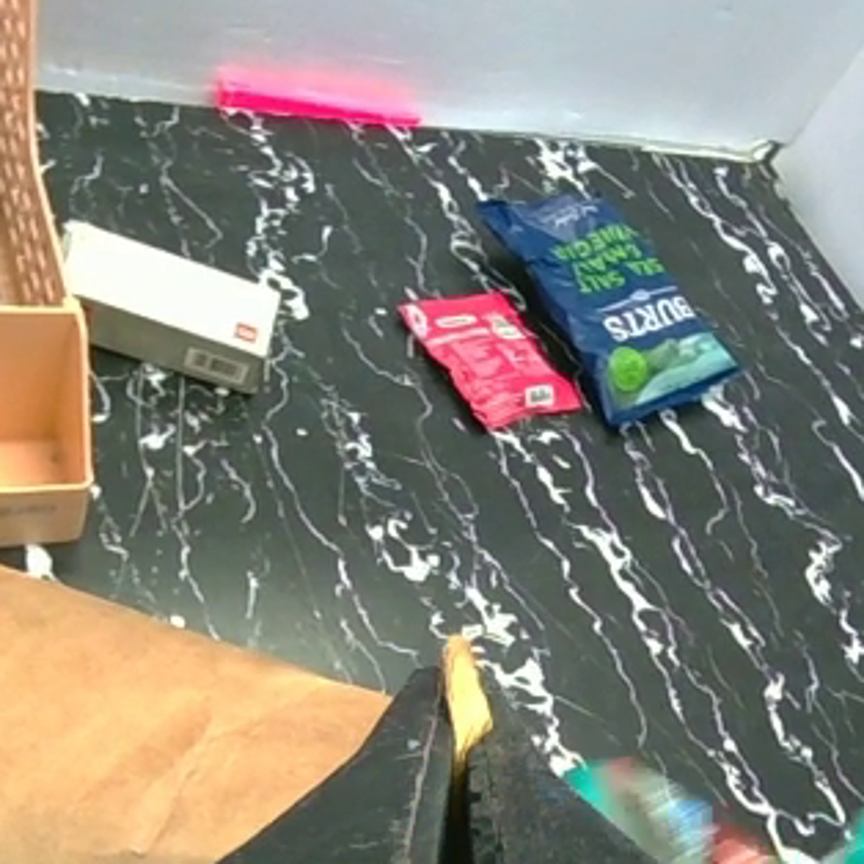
The actual length of the small blue packet at column 648, row 353 is close to 174 millimetres.
A straight line from the small blue packet at column 648, row 353 to the pink-red packet at column 496, row 364 would be 111 millimetres long.
